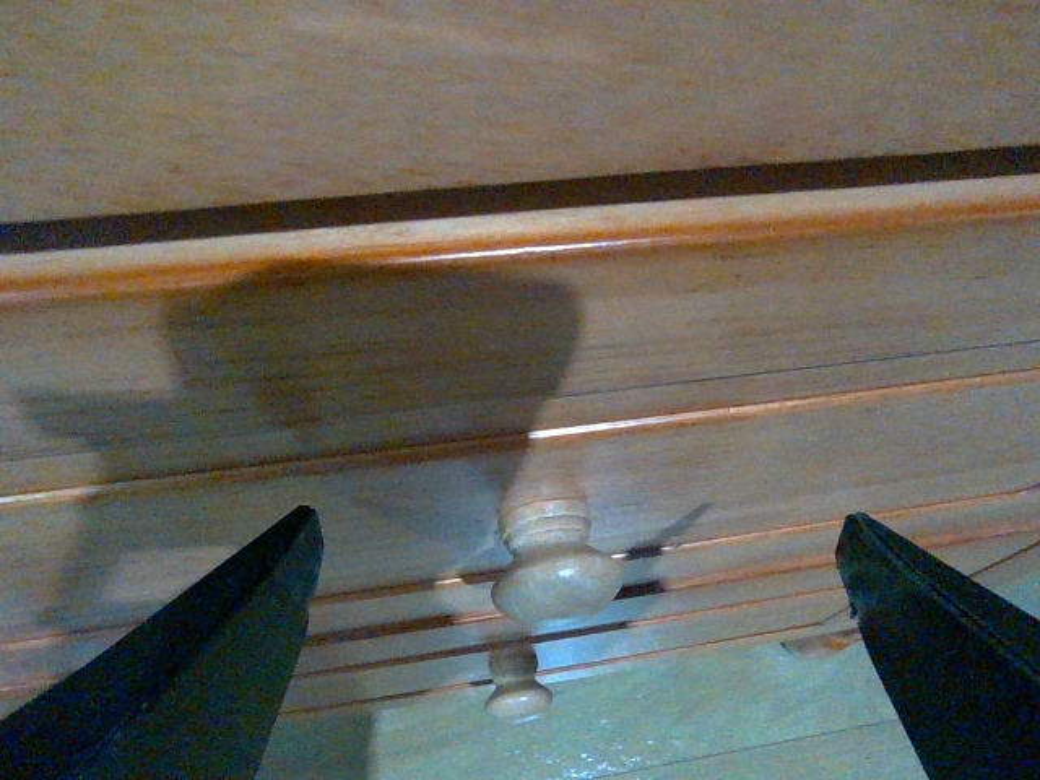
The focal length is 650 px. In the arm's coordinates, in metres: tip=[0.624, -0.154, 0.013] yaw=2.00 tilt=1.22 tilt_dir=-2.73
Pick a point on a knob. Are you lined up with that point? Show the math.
Knob: at (556, 576)
Going straight down, the gripper lands at: (576, 535)
Error right in the picture ≈ -0.002 m
Error up in the picture ≈ -0.002 m
Picture right, in the arm's axes = (cos(yaw), sin(yaw)) = (cos(2.00), sin(2.00)) = (-0.416, 0.909)
Picture up, in the arm's axes = (-sin(yaw), cos(yaw)) = (-0.909, -0.416)
Move = error right × picture right + error up × picture up = -0.002 × (-0.416, 0.909) + (-0.002) × (-0.909, -0.416) = (0.003, -0.001) m
New position = tip + move = (0.624, -0.154) + (0.003, -0.001) = (0.627, -0.155) m
Length of the move = √(0.003² + (-0.001)²) = 0.003 m
Lined up (within 0.02 m)? 0.003 < 0.02, so yes
